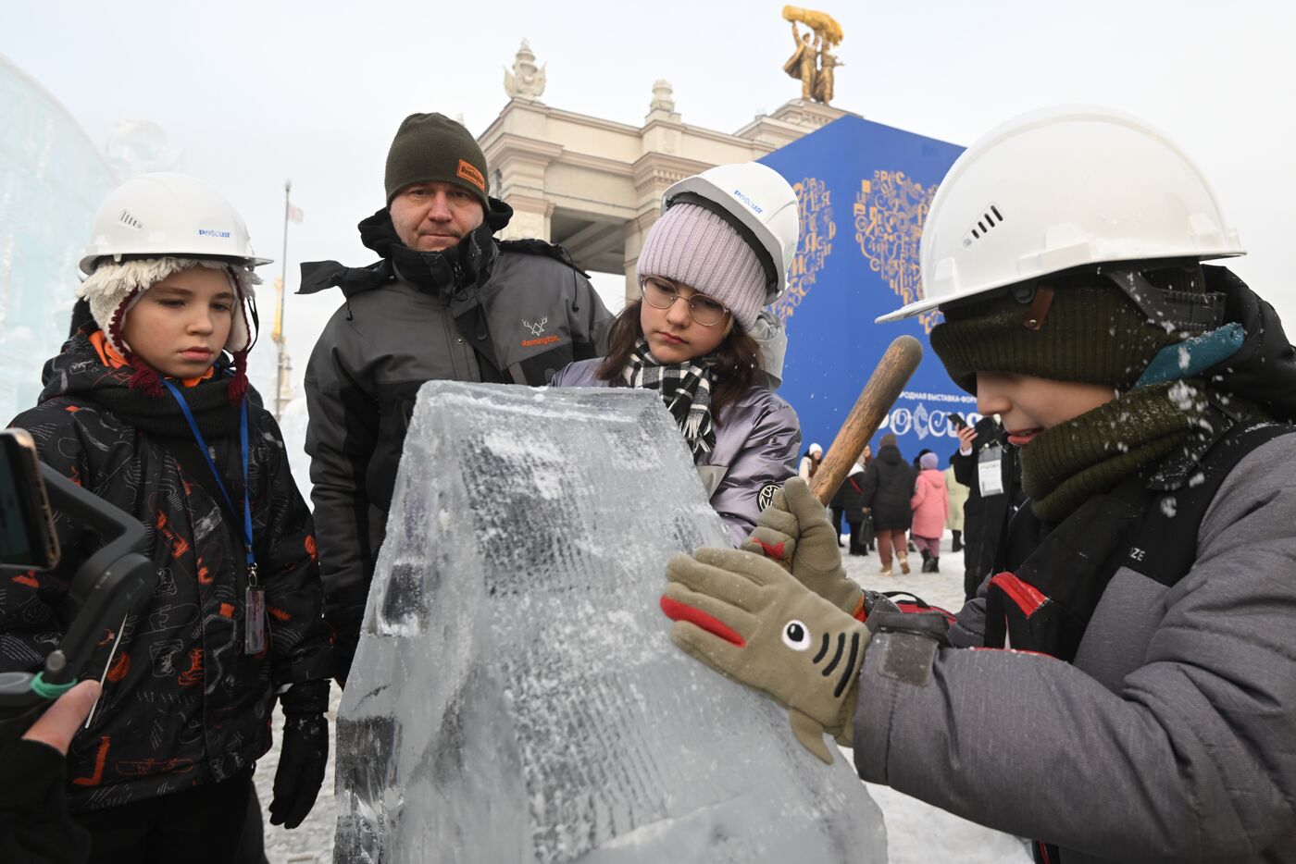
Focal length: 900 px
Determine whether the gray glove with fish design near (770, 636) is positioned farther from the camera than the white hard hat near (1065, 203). nope
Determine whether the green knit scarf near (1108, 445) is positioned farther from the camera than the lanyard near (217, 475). nope
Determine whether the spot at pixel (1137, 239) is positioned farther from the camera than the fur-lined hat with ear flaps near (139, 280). nope
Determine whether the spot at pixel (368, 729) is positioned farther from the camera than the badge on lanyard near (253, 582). nope
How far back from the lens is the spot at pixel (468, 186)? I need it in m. ~1.499 m
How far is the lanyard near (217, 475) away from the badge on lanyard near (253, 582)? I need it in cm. ~14.9 cm
